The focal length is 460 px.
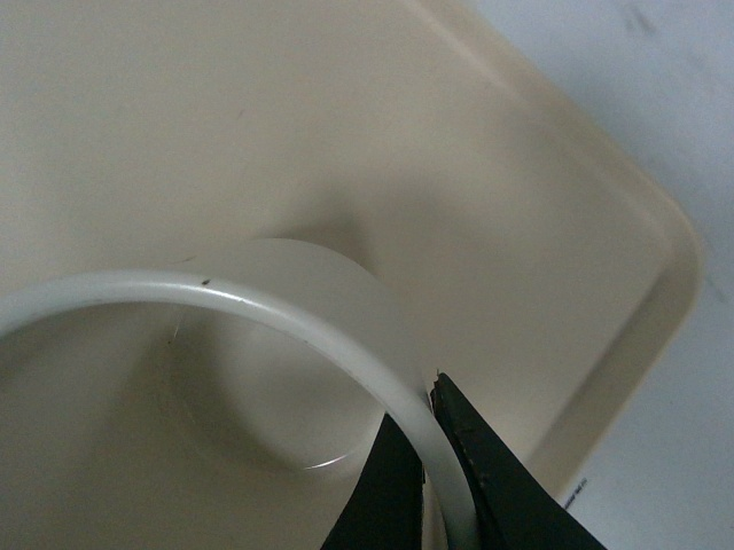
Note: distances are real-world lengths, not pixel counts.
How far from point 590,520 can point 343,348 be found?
17.8 cm

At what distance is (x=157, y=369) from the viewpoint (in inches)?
5.71

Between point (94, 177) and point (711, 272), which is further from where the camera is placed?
point (711, 272)

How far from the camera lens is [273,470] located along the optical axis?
15.0 centimetres

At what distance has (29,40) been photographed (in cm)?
16.7

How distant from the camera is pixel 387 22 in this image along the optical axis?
0.18 m

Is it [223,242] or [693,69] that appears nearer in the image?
[223,242]

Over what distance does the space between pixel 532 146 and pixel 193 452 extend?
0.17 meters

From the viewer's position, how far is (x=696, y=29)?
0.663ft

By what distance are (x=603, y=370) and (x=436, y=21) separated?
158mm

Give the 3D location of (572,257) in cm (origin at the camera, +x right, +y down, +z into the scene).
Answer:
(8.5, -1.0, 18.8)

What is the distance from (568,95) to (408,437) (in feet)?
0.59

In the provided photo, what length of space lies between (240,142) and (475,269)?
0.10 m

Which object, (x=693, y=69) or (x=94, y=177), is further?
(x=693, y=69)

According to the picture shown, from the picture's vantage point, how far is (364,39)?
0.18 m

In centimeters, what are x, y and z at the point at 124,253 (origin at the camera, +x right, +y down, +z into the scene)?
(-8.9, -1.0, 16.7)

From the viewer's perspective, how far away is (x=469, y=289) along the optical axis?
182 mm

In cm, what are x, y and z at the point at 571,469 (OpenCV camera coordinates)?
(8.2, 7.6, 18.2)

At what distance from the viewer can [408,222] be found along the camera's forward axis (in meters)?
0.18

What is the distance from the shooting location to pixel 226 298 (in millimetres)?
64

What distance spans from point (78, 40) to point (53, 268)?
0.09 meters
